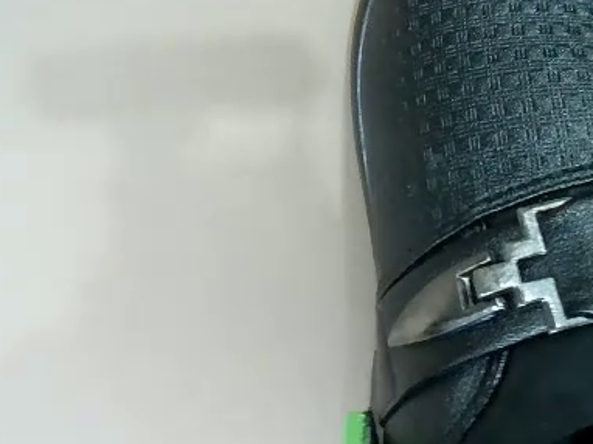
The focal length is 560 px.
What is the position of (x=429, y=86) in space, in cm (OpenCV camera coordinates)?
(2.6, -2.8, 11.0)

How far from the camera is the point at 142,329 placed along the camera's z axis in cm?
16.4

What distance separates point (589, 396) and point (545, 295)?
0.02 meters

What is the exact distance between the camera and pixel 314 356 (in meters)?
0.17

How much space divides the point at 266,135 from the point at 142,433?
0.10 meters

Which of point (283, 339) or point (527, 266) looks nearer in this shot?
point (527, 266)

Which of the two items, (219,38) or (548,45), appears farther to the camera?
(219,38)

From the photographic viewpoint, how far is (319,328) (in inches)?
6.66

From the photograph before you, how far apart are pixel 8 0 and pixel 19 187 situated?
0.173ft

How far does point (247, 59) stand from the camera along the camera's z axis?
0.480ft

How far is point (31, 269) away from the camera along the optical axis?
15.6 cm

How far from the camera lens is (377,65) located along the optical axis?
0.12m

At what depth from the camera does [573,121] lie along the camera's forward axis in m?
0.09

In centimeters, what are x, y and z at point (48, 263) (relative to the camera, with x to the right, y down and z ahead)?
(-7.4, 1.0, 15.6)

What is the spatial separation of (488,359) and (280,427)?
107mm

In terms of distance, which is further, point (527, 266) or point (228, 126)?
point (228, 126)

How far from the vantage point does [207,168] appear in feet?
0.50

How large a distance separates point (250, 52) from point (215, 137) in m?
0.03

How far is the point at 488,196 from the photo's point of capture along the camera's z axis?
0.10 metres

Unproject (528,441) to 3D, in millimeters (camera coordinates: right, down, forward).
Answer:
(38, 36, 82)

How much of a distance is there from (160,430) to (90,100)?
10.6 centimetres
